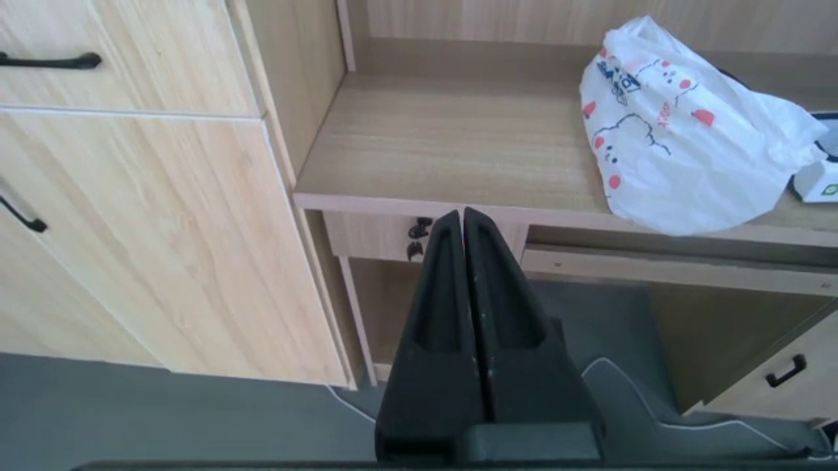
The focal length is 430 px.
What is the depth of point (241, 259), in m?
0.593
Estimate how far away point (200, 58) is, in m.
0.390
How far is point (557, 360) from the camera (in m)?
0.075
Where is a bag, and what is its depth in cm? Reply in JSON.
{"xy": [702, 144], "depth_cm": 43.1}
